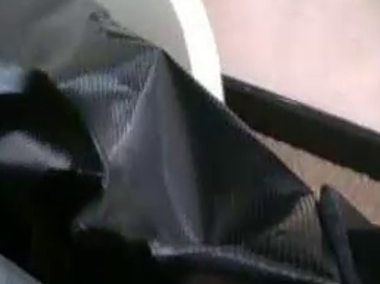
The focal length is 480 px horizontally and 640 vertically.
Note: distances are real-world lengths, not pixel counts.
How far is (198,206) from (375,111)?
37.1cm

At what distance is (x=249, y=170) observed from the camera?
0.122 m

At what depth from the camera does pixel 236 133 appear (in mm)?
126

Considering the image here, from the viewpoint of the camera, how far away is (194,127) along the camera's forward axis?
127mm

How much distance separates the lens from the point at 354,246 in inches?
4.09

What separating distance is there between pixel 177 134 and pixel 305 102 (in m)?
0.377

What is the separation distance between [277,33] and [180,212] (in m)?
0.357

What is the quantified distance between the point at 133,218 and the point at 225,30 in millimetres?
377

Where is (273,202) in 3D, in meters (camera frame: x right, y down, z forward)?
(0.021, 0.011, 0.117)

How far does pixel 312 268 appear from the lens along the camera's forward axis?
102 millimetres

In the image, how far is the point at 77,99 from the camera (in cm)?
13.5

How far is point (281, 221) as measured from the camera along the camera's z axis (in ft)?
0.372

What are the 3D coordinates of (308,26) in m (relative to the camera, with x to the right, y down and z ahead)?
(0.108, -0.078, 0.432)

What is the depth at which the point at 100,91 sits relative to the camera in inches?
5.30

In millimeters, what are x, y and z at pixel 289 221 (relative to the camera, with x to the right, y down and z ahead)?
(24, 14, 113)

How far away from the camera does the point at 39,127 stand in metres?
0.135
